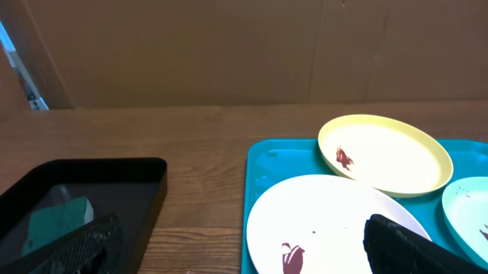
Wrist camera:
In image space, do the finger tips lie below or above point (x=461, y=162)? The finger tips appear below point (x=461, y=162) in the picture.
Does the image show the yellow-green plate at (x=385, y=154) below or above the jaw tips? The yellow-green plate at (x=385, y=154) appears above the jaw tips in the image.
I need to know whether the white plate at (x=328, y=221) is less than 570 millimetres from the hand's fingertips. yes
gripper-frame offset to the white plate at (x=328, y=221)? Measured from the fingertips in the tool frame, the white plate at (x=328, y=221) lies 100 millimetres to the right, 148 millimetres down and 151 millimetres forward.
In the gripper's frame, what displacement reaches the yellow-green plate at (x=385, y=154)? It's 231 millimetres to the right, 132 millimetres down and 281 millimetres forward.
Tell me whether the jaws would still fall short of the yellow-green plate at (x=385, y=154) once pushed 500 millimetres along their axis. no
